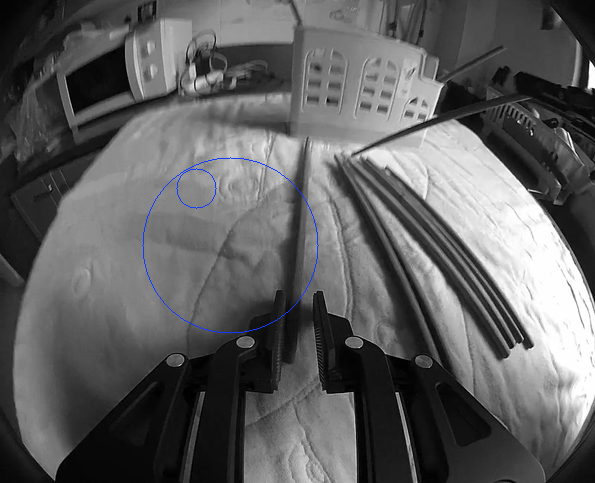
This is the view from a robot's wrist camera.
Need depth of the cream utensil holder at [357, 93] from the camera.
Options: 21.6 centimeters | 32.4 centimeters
21.6 centimeters

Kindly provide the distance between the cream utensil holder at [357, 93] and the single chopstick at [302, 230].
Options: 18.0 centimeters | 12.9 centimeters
18.0 centimeters

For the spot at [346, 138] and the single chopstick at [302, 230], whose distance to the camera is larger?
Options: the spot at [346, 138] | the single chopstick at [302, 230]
the spot at [346, 138]

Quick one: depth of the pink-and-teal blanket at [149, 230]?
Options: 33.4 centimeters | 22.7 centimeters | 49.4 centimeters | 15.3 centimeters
15.3 centimeters

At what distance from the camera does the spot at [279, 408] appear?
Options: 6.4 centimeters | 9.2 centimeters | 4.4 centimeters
9.2 centimeters

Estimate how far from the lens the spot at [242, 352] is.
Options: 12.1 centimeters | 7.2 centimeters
7.2 centimeters

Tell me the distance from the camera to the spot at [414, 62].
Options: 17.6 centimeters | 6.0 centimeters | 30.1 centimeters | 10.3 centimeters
17.6 centimeters

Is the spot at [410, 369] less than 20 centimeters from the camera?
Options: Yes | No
Yes

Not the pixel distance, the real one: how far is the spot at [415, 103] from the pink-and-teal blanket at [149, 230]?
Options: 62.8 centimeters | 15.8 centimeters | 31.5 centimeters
31.5 centimeters

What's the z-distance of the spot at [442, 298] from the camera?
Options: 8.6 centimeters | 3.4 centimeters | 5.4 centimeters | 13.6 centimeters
13.6 centimeters

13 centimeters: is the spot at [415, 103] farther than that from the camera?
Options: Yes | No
Yes

